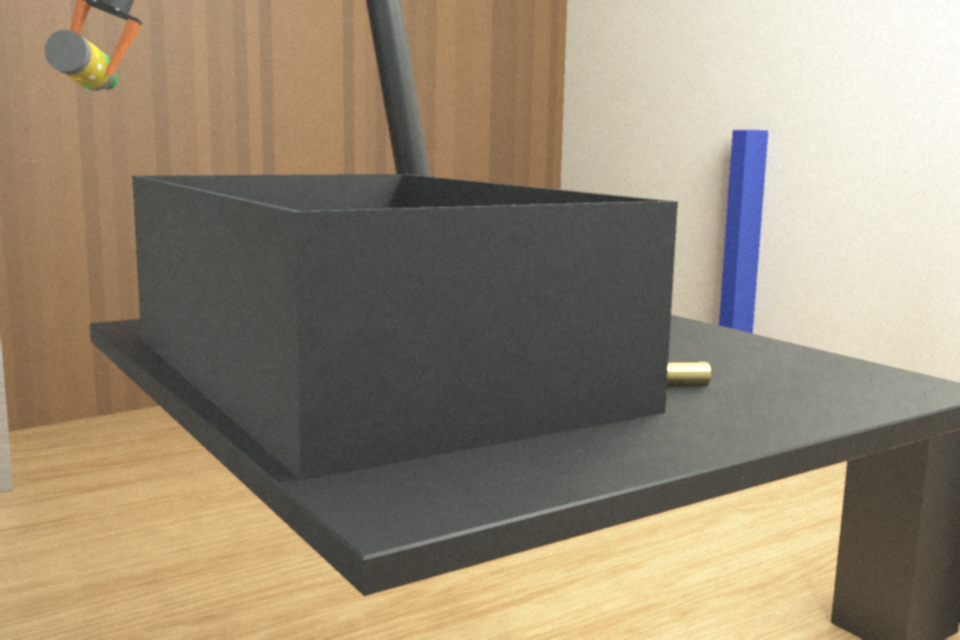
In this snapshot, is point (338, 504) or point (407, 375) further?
point (407, 375)

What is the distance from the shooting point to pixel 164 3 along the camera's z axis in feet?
10.922

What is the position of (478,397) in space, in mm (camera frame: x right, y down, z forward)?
(-1, 70, 842)

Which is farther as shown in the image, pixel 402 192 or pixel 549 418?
pixel 402 192

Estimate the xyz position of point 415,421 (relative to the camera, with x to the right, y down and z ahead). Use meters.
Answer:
(-0.056, 0.089, 0.811)

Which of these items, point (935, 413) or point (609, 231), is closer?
point (609, 231)

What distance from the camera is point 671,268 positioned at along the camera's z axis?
36.93 inches

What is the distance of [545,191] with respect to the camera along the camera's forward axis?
1.106m

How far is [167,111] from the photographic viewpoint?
3399mm

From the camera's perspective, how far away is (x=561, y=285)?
2.850ft

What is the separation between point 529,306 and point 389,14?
2.440 ft

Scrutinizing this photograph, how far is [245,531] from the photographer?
8.081ft

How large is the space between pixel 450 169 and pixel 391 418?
3.551 metres

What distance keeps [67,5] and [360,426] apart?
2.911 m

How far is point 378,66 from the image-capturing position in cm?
144.7

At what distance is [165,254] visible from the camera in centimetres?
109.9

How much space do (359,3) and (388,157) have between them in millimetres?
641
